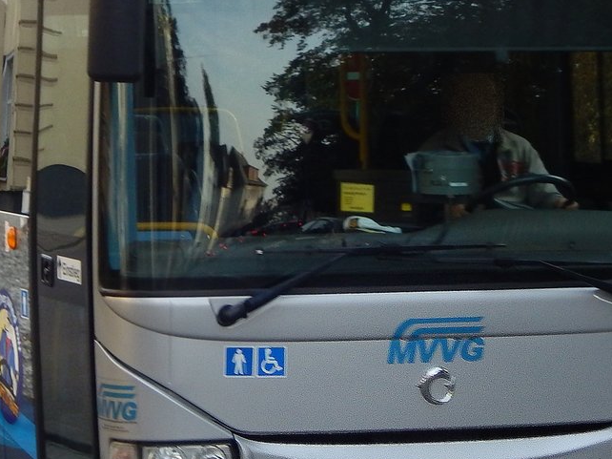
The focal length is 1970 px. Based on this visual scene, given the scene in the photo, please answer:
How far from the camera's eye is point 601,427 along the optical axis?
7.50 m

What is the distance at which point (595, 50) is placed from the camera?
292 inches

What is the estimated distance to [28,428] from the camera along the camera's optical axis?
7.92m

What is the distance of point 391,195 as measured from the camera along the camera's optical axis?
7202mm

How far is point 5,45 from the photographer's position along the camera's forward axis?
26.7 feet

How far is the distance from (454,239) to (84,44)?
1.55 metres

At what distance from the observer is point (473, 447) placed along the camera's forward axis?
7.31 metres

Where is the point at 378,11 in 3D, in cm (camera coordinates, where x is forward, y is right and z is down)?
(719, 27, -79)

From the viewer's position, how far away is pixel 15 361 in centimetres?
802

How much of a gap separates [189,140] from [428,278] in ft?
3.33

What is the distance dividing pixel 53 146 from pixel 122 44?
0.94m

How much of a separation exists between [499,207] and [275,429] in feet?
3.86

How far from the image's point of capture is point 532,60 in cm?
737

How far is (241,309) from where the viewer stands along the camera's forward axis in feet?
22.9

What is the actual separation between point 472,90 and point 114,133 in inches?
52.5

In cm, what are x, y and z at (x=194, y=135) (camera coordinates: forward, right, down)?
(702, -40, -34)

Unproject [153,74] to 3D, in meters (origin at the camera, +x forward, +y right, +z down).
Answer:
(6.99, -0.54, -0.55)

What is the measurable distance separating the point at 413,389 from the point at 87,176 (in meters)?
1.42
